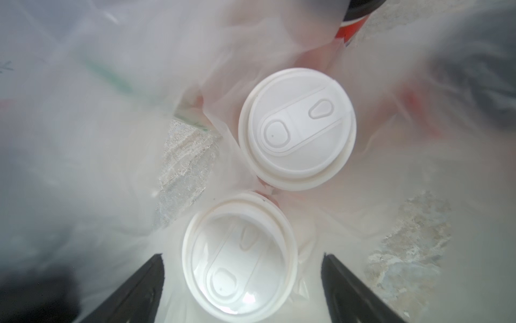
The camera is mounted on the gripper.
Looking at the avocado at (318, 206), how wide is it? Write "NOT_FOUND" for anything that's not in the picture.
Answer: NOT_FOUND
